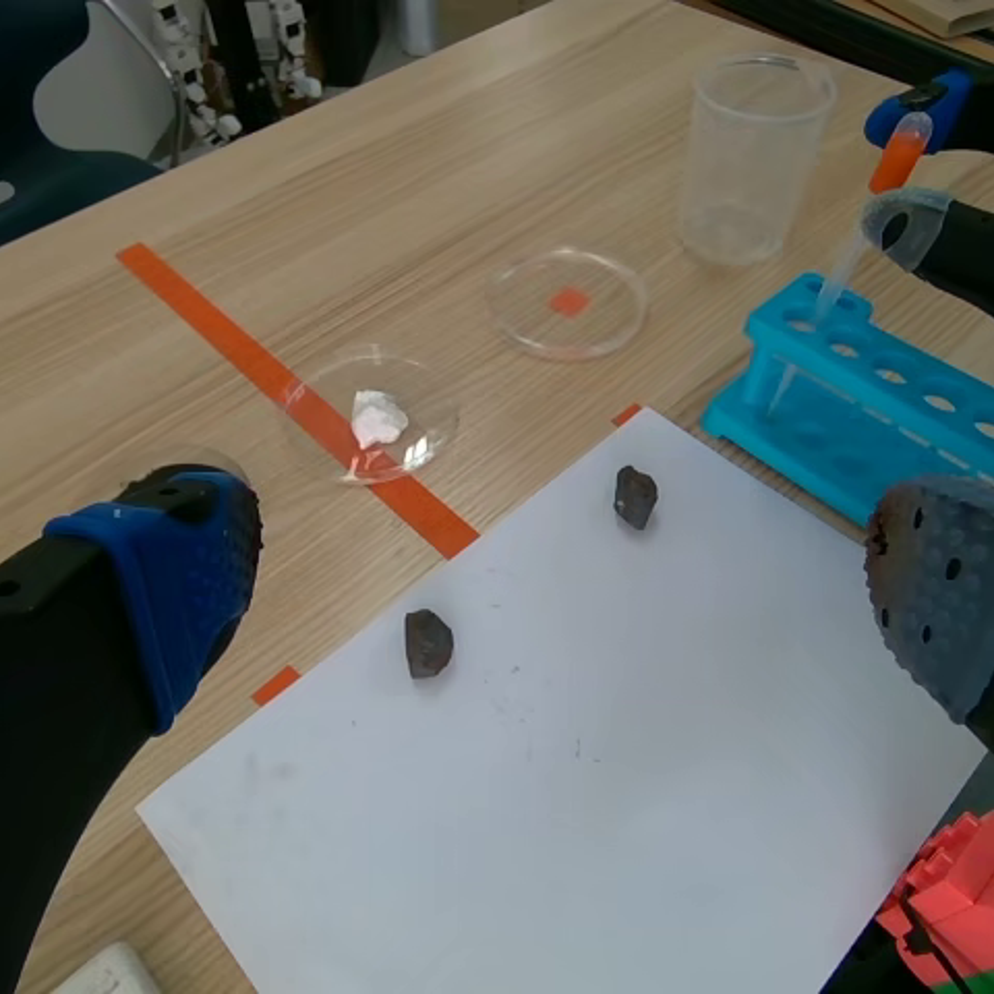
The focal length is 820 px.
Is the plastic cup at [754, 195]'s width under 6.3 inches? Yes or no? yes
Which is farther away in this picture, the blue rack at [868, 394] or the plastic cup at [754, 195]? That would be the plastic cup.
